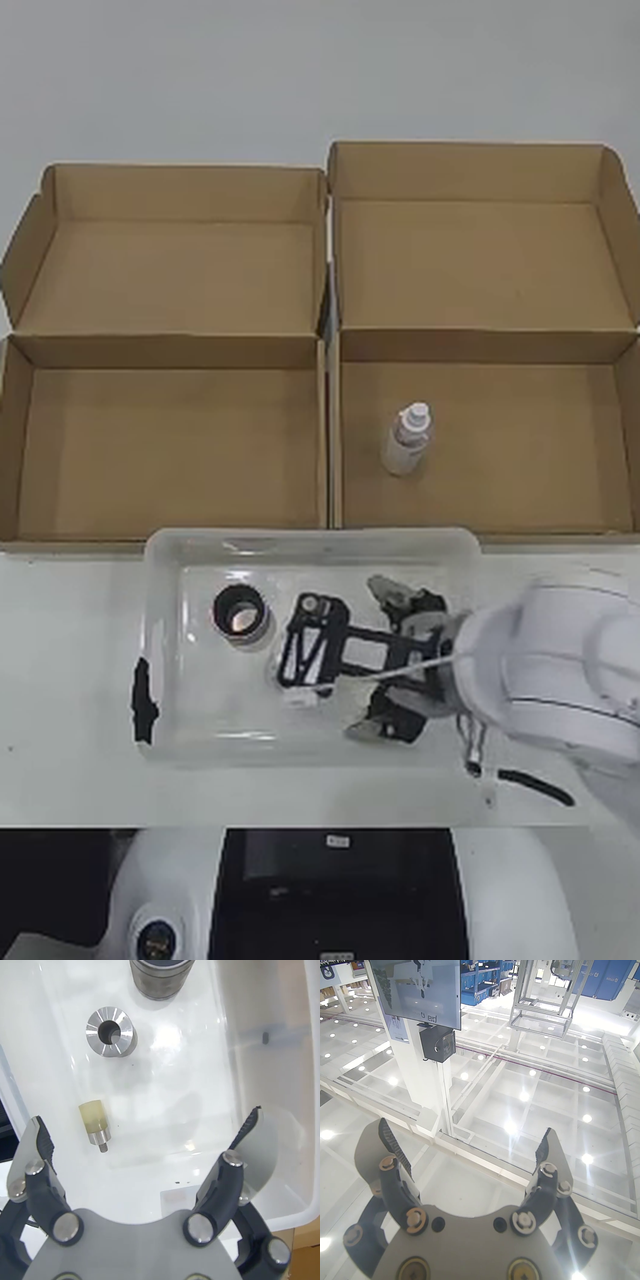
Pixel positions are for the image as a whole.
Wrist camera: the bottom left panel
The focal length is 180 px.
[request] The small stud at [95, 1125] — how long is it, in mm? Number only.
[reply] 65
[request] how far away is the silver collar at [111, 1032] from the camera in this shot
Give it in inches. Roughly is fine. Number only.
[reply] 6
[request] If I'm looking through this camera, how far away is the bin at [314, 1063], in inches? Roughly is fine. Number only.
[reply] 4
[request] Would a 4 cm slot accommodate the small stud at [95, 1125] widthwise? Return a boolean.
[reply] true
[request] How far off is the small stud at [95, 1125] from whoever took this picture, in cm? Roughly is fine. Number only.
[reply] 20
